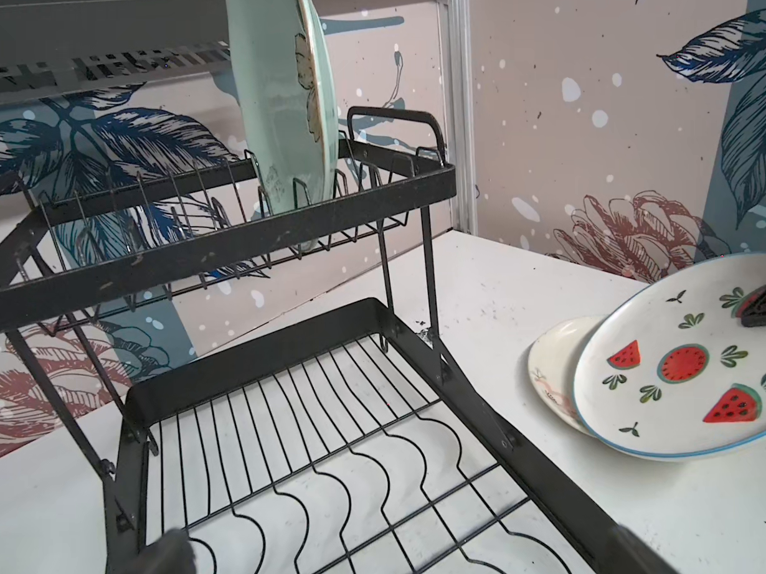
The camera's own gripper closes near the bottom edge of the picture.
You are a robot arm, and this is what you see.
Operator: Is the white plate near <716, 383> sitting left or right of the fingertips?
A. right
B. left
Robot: A.
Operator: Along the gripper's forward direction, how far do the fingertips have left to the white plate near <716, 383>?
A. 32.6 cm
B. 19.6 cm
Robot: B.
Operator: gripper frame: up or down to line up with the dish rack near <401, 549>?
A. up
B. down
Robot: B.
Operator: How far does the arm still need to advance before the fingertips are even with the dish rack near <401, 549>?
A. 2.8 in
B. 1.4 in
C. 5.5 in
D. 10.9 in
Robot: C.
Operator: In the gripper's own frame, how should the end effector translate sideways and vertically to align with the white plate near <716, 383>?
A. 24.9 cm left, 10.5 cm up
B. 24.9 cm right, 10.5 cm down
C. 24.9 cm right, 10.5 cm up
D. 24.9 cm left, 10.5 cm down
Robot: B.
